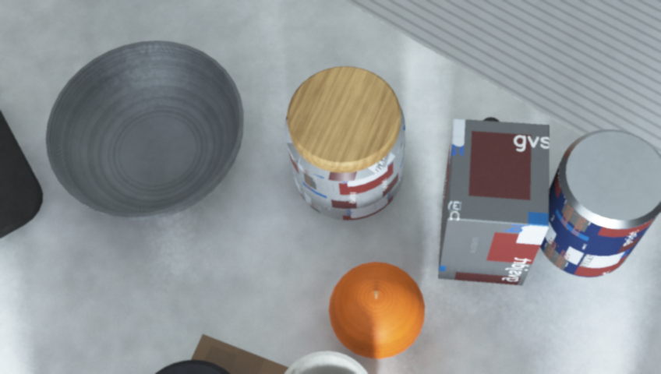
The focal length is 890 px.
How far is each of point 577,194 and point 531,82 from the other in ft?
3.138

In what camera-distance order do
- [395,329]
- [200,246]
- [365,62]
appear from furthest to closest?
[365,62] > [200,246] > [395,329]

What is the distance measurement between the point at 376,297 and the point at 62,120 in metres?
0.303

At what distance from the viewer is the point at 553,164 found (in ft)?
2.371

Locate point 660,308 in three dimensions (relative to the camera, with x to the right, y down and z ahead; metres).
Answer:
(0.248, 0.092, 0.669)

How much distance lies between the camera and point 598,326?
666 mm

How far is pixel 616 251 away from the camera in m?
0.626

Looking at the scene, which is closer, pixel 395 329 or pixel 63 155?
pixel 395 329

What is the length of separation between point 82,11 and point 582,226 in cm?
48.9

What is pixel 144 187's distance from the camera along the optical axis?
0.731 meters

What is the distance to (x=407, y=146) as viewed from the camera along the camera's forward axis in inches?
29.02

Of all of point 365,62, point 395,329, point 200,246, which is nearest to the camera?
point 395,329

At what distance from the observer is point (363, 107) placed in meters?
0.640

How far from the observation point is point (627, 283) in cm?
67.8

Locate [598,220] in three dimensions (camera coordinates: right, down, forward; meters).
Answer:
(0.177, 0.022, 0.586)

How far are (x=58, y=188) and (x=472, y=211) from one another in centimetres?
35.9

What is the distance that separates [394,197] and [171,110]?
0.206 meters

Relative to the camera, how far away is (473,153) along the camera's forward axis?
1.950 ft

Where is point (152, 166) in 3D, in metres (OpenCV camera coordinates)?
(-0.148, -0.017, 0.739)

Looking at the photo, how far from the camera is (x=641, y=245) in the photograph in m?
0.690

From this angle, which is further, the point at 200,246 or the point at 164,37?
the point at 164,37

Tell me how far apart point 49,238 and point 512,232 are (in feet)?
1.228

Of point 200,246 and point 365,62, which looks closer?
point 200,246
